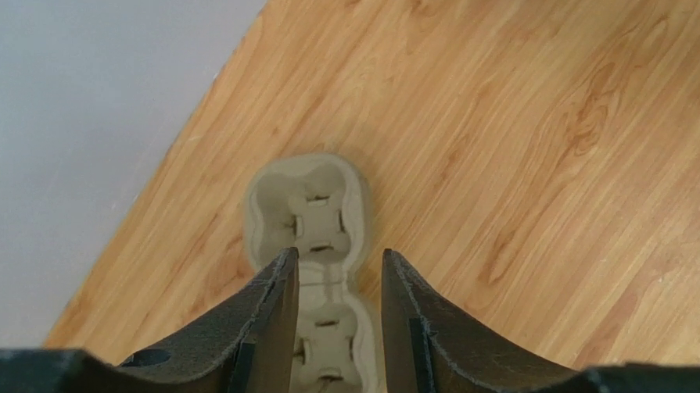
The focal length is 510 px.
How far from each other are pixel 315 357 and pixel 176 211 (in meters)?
0.22

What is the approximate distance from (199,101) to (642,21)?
0.42m

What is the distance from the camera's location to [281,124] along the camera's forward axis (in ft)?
1.66

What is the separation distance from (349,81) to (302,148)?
0.08m

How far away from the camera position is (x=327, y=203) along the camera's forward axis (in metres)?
0.45

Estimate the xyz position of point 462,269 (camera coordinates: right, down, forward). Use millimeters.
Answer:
(94, 62, 429)

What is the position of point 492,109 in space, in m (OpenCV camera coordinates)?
(0.124, -0.076, 0.445)

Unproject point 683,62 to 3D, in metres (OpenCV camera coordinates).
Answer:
(0.265, -0.106, 0.404)

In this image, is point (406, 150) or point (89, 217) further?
point (89, 217)

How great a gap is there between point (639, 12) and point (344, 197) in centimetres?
28.8

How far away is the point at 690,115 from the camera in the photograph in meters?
0.40

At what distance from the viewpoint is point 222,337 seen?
0.08 m

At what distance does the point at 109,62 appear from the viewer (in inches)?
16.83

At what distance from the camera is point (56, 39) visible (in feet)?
1.25

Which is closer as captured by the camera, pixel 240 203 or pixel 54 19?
pixel 54 19

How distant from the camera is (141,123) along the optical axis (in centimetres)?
49.2

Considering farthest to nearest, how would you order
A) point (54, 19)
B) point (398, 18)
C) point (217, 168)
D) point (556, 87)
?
1. point (217, 168)
2. point (398, 18)
3. point (556, 87)
4. point (54, 19)

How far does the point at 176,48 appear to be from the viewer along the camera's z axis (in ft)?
1.56

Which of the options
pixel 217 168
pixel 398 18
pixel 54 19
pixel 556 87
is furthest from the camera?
pixel 217 168

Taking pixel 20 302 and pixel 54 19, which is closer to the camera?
pixel 54 19

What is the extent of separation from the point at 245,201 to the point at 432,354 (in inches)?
14.64

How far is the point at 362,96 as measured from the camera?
484mm

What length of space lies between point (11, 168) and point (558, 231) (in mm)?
449
